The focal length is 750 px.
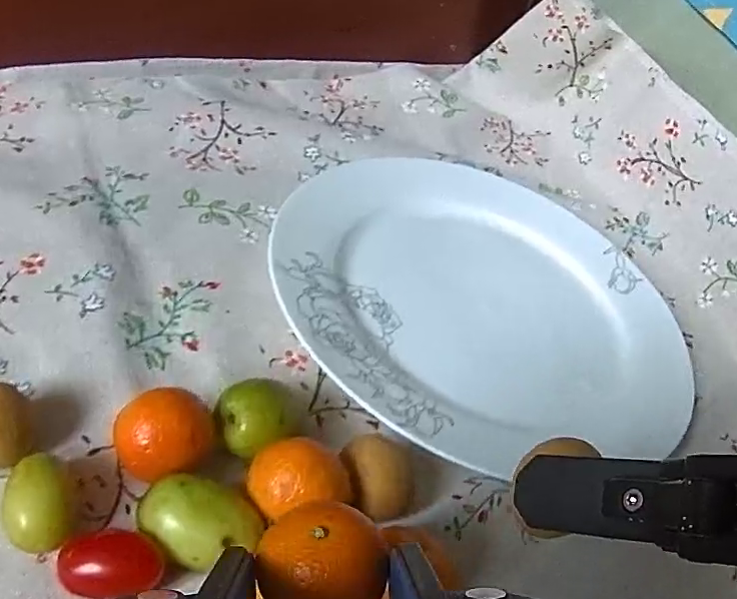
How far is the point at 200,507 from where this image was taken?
0.200 m

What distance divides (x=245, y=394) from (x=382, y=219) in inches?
6.02

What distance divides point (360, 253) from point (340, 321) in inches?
2.18

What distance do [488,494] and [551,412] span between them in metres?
0.056

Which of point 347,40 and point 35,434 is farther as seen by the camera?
point 347,40

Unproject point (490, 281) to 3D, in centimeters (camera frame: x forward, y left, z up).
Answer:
(35.1, -5.7, 0.9)

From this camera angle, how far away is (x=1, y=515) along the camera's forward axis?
18.9cm

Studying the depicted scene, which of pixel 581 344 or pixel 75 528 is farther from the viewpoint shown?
pixel 581 344

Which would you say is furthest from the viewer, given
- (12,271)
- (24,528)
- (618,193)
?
(618,193)

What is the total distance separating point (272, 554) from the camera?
0.138 meters

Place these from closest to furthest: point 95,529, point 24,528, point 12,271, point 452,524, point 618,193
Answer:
1. point 24,528
2. point 95,529
3. point 452,524
4. point 12,271
5. point 618,193

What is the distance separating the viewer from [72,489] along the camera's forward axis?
19.9 centimetres

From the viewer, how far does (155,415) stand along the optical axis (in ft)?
0.697

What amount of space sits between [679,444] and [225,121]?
27.2cm

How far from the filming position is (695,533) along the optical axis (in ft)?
0.360

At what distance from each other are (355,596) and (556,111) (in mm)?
415

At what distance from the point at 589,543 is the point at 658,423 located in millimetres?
72

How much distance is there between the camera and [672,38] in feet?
1.374

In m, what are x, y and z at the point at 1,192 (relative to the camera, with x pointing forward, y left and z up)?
(0.302, 0.161, 0.051)

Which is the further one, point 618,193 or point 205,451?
point 618,193

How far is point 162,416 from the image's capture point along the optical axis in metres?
0.213

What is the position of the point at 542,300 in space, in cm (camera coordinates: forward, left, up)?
(35.4, -8.3, 0.1)

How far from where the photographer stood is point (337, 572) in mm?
136
